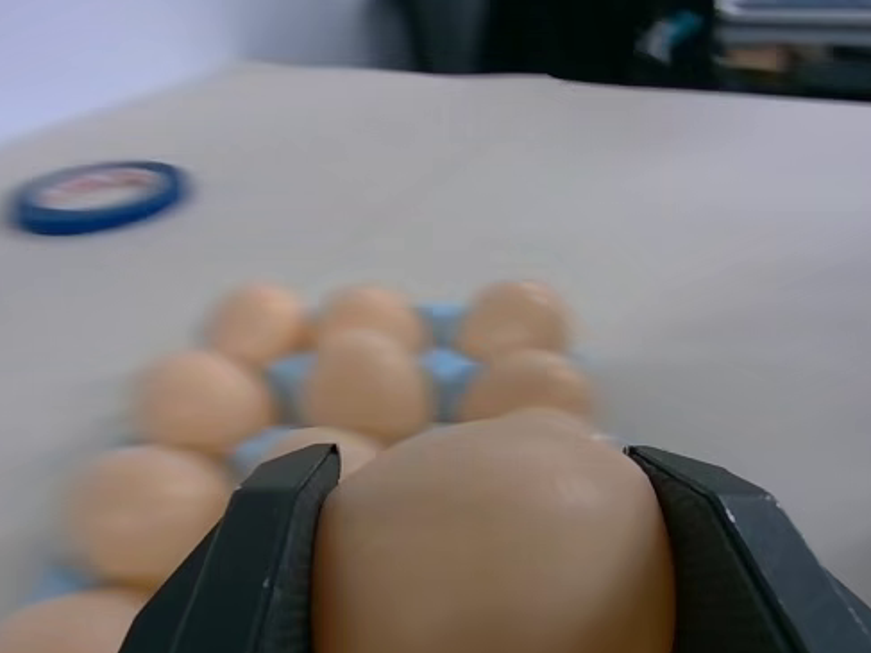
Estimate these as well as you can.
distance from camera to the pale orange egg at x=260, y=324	26.7 centimetres
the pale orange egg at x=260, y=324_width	3.9 centimetres
